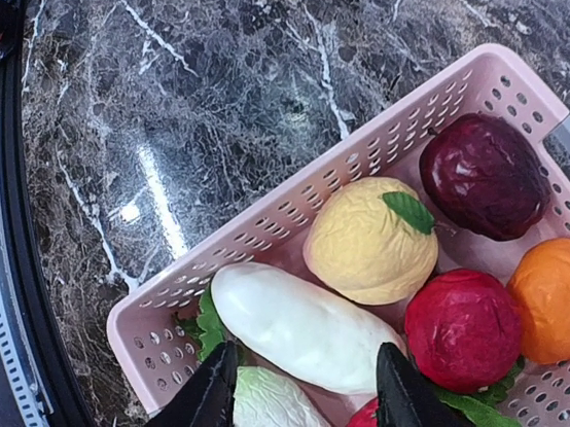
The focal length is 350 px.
Operator: To drag a cursor across this photo from the green leaf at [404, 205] to the white radish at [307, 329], which way would you move the mouse, left or right?
Robot: left
Operator: If a bug swapped left and right in a detector, which object would it wrongly call the right one, the white radish or the green leaf?
Robot: the white radish
Operator: If this image were a map with north pointing up, which of the white radish or the yellow fruit at [361, 249] would lie further north?
Robot: the yellow fruit
